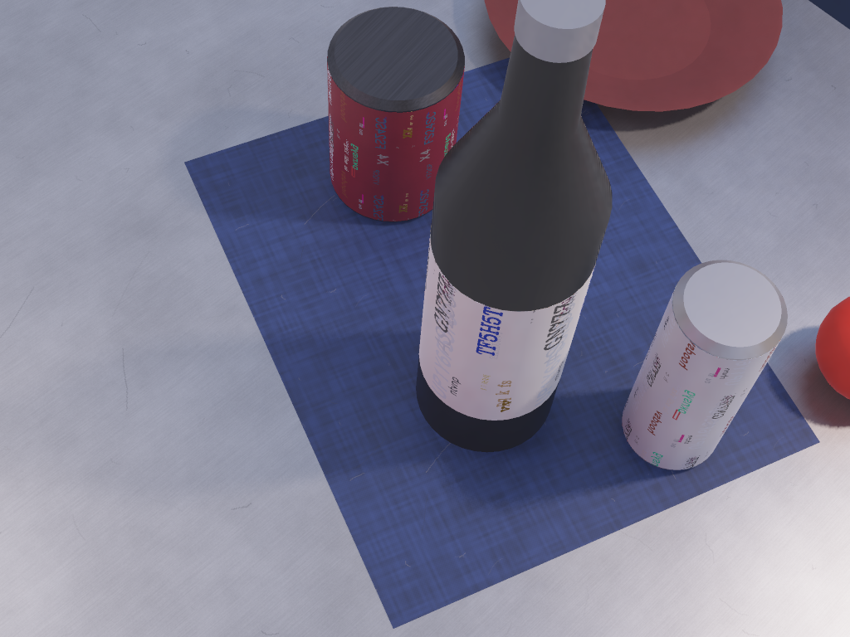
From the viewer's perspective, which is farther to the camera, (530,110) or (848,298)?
(848,298)

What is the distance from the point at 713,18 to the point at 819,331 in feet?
0.839

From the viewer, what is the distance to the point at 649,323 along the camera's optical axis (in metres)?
0.720

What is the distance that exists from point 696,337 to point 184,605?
0.284 meters

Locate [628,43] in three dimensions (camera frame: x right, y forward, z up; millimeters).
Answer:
(134, 822, 181)

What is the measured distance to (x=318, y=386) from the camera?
0.690 meters

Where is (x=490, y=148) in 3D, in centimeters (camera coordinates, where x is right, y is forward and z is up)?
(2.6, 49.3, 6.7)

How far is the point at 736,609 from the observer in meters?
0.638

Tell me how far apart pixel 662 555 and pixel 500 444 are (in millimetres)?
101

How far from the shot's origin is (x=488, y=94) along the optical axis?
800 millimetres

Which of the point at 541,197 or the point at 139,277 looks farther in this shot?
the point at 139,277

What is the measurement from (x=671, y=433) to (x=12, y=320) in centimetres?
36.7

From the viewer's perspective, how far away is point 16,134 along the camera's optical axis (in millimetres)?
766

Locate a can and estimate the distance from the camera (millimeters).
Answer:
(392, 109), 654 millimeters

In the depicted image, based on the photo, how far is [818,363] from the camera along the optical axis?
69.0 cm

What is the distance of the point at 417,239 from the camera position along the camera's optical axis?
0.742 metres

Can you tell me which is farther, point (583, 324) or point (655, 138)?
point (655, 138)

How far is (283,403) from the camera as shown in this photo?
0.684 m
